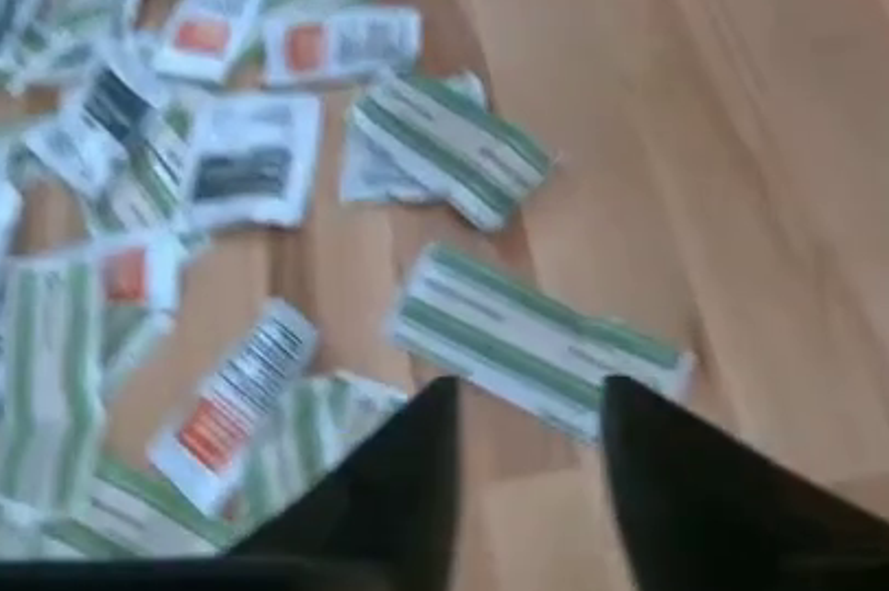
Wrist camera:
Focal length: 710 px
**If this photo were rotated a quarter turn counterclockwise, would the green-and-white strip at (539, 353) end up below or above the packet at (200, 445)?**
above

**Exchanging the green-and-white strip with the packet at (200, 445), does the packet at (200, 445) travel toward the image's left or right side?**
right

